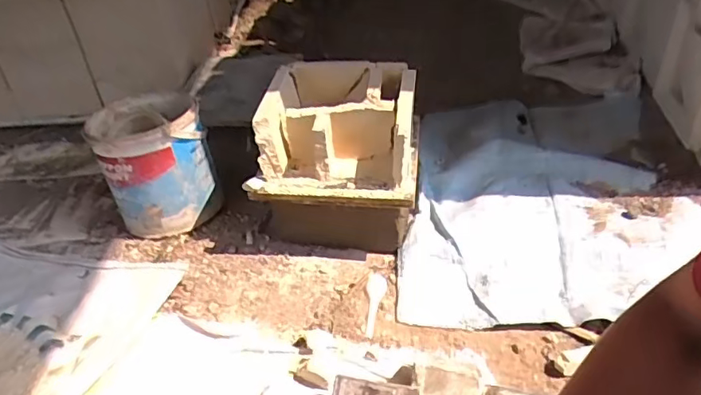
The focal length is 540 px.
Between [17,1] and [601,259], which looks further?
[17,1]

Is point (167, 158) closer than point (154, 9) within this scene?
Yes

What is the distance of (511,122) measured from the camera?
3.475ft

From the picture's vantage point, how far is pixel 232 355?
26.85 inches

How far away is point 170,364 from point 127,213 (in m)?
0.31

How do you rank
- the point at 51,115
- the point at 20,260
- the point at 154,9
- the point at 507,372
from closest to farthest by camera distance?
the point at 507,372
the point at 20,260
the point at 154,9
the point at 51,115

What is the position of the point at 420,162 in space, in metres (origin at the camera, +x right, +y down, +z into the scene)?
(0.122, -0.062, 0.932)

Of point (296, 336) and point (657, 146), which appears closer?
point (296, 336)

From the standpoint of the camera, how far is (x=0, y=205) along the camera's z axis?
3.349 ft

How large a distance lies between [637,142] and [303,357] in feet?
2.50

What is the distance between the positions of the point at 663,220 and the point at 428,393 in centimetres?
49.3

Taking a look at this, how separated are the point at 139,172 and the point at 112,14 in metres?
0.48

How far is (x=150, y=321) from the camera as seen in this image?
72.7 centimetres

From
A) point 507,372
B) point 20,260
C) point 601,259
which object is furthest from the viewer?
point 20,260

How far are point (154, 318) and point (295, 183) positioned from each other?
26.5 cm

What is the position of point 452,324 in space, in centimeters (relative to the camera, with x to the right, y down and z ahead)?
(13.7, 17.1, 72.3)

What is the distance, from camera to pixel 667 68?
109.9cm

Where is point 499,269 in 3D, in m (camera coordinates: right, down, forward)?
(0.215, 0.104, 0.777)

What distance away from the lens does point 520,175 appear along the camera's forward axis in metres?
0.95

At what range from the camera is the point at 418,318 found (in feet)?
2.37

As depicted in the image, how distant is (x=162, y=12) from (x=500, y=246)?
0.84 m

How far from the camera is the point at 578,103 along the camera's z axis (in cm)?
117.1

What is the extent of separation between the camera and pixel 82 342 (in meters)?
0.72
